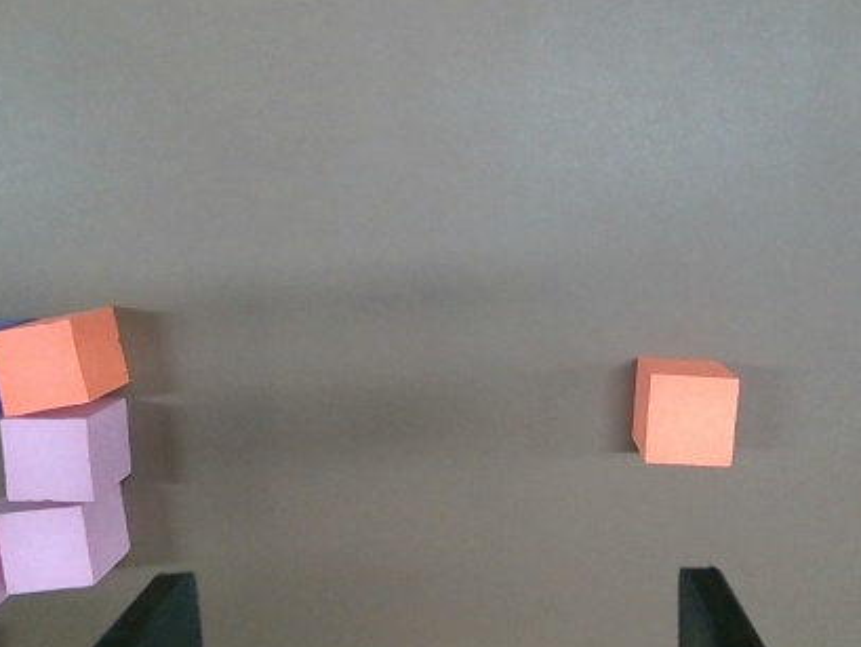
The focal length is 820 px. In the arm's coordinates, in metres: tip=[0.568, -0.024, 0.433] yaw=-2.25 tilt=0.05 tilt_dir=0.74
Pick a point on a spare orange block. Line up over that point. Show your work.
Spare orange block: pixel (689, 414)
Spot straight below the gripper: (502, 301)
Error right in the image ~ 0.126 m
Error up in the image ~ -0.070 m
Image right, in the arm's axes = (cos(yaw), sin(yaw)) = (cos(-2.25), sin(-2.25)) = (-0.628, -0.778)
Image up, in the arm's axes = (-sin(yaw), cos(yaw)) = (0.778, -0.628)
Move = error right * image right + error up * image up = 0.126 * (-0.628, -0.778) + (-0.070) * (0.778, -0.628) = (-0.134, -0.054) m
Target = tip + move = (0.568, -0.024) + (-0.134, -0.054) = (0.434, -0.078) m
Length of the move = sqrt((-0.134)**2 + (-0.054)**2) = 0.144 m
Lined up to begin with (within 0.02 m)? 0.144 >= 0.02, so no
